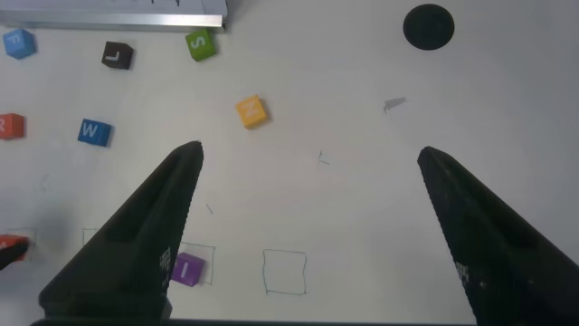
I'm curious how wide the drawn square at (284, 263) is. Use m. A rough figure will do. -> 0.05 m, roughly.
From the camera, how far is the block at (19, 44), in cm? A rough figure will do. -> About 39 cm from the camera.
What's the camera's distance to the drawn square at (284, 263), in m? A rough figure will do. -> Roughly 0.34 m.
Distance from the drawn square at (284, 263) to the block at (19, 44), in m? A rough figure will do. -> Straight line: 0.45 m.
